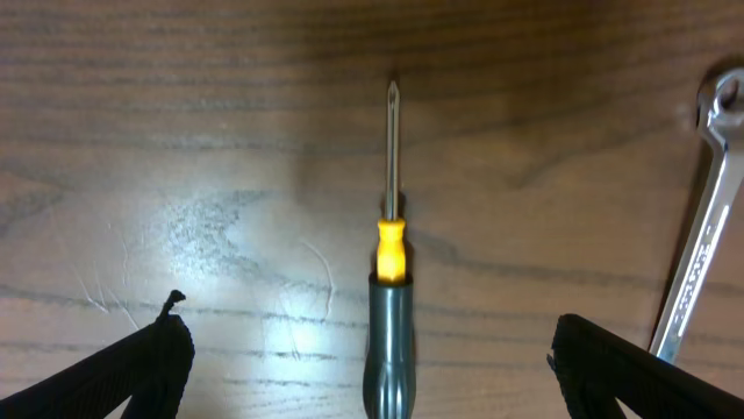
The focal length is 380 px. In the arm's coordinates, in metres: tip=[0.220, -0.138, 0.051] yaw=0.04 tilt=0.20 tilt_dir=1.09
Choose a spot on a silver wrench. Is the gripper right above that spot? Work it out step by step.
Silver wrench: pixel (701, 250)
Going straight down, the gripper lands at: (353, 251)
Gap right in the image ≈ 0.146 m
Gap up in the image ≈ 0.001 m
Image right, in the arm's axes = (cos(yaw), sin(yaw)) = (cos(0.04), sin(0.04)) = (0.999, 0.040)
Image up, in the arm's axes = (-sin(yaw), cos(yaw)) = (-0.040, 0.999)
Move = gap right × image right + gap up × image up = 0.146 × (0.999, 0.040) + 0.001 × (-0.040, 0.999) = (0.146, 0.007) m
Goal = tip + move = (0.220, -0.138) + (0.146, 0.007) = (0.366, -0.131) m
Distance to move = √(0.146² + 0.007²) = 0.146 m
Lined up (within 0.02 m)? 0.146 ≥ 0.02, so no
